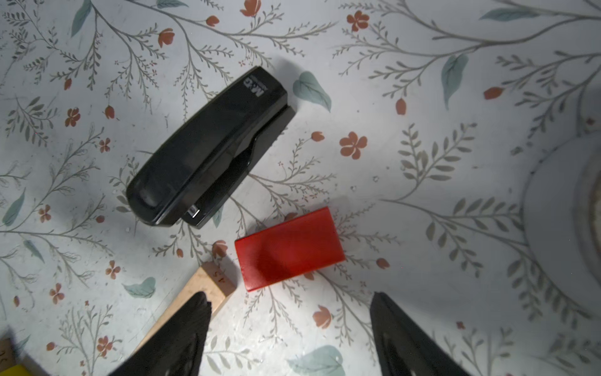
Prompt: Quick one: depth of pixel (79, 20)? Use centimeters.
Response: From the viewpoint of this photo, pixel (79, 20) is 19.4 cm away.

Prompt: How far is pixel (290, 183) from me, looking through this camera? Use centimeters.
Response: Seen from the camera, pixel (290, 183) lies at a depth of 14.0 cm.

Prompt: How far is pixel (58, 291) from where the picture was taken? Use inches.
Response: The estimated depth of pixel (58, 291) from the camera is 6.5 in.

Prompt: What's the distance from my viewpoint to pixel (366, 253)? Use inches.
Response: Measured from the camera, pixel (366, 253) is 5.0 in away.

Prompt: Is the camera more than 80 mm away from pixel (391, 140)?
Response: Yes

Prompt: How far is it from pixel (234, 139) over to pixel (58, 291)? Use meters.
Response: In the real scene, pixel (234, 139) and pixel (58, 291) are separated by 0.193 m, point to point.

